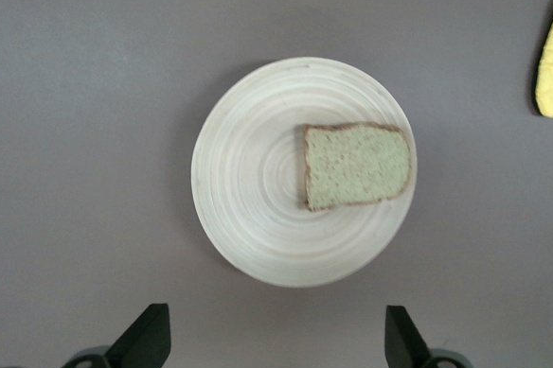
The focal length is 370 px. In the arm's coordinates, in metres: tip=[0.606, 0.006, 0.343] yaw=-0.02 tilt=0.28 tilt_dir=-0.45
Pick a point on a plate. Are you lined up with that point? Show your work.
Plate: at (249, 175)
Going straight down, the gripper lands at: (229, 190)
Offset right in the picture ≈ 0.027 m
Offset up in the picture ≈ 0.016 m
Picture right, in the arm's axes = (cos(yaw), sin(yaw)) = (cos(-0.02), sin(-0.02)) = (1.000, -0.020)
Picture up, in the arm's axes = (-sin(yaw), cos(yaw)) = (0.020, 1.000)
Move = offset right × picture right + offset up × picture up = 0.027 × (1.000, -0.020) + 0.016 × (0.020, 1.000) = (0.027, 0.015) m
Target = tip + move = (0.606, 0.006) + (0.027, 0.015) = (0.633, 0.021) m
Distance to move = √(0.027² + 0.015²) = 0.031 m
Lined up (within 0.02 m)? 0.031 ≥ 0.02, so no
